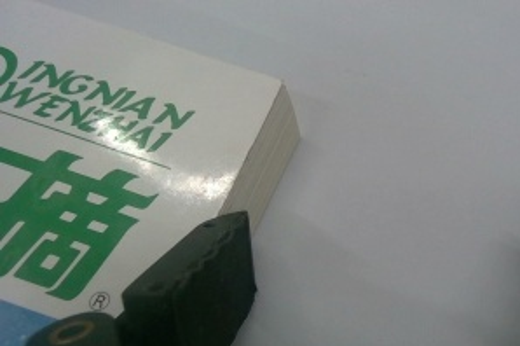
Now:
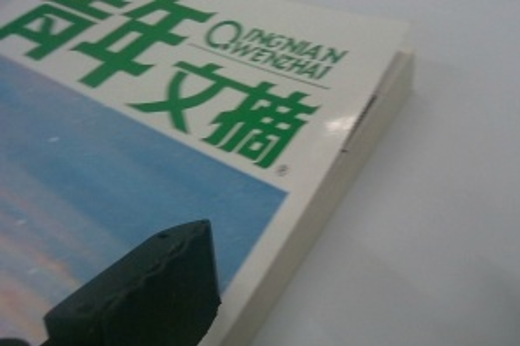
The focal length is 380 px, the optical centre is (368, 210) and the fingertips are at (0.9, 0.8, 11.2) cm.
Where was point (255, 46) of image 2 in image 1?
[42, 90]
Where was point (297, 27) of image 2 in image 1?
[109, 64]
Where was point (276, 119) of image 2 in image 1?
[85, 215]
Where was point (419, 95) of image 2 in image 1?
[307, 139]
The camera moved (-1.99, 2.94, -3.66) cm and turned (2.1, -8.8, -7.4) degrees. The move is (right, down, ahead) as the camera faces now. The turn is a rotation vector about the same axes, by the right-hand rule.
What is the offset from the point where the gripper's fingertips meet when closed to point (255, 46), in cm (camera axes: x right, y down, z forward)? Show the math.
Same point in image 1: (42, 90)
Lens distortion: small
With the camera's turn undone = (42, 90) rotated by (-2.1, 8.8, 7.4) degrees = (149, 84)
Disparity in x = 149 - 255 = -106 px
Pixels from centre = 149 - 368 = -219 px
Depth = (focal length * move right - pixels from centre * move ahead) / disparity = (380 * (-1.99) - (-219) * (-3.66)) / (-106) = (-756.2 - 801.54) / (-106) = -1557.74 / (-106) = 14.7 cm
Right of the camera = (x - centre x) * depth / focal length = (255 - 368) * 14.7 / 380 = -4.4 cm
Down from the camera = (y - centre y) * depth / focal length = (46 - 210) * 14.7 / 380 = -6.3 cm
Offset = (right, down, depth) - fingertips = (-4.4, -6.3, 14.7) - (0.9, 0.8, 11.2) = (-5.3, -7.1, 3.5) cm
Would closing now pinch that exact spot? no
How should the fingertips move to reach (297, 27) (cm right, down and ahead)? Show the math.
Same point in image 1: (109, 64)
Lens distortion: small
With the camera's turn undone = (109, 64) rotated by (-2.1, 8.8, 7.4) degrees = (207, 65)
Disparity in x = 207 - 297 = -90 px
Pixels from centre = 207 - 368 = -161 px
Depth = (focal length * move right - pixels from centre * move ahead) / disparity = (380 * (-1.99) - (-161) * (-3.66)) / (-90) = (-756.2 - 589.26) / (-90) = -1345.46 / (-90) = 14.9 cm
Right of the camera = (x - centre x) * depth / focal length = (297 - 368) * 14.9 / 380 = -2.8 cm
Down from the camera = (y - centre y) * depth / focal length = (27 - 210) * 14.9 / 380 = -7.2 cm
Offset = (right, down, depth) - fingertips = (-2.8, -7.2, 14.9) - (0.9, 0.8, 11.2) = (-3.7, -8.0, 3.7) cm
Would closing now pinch that exact spot? no
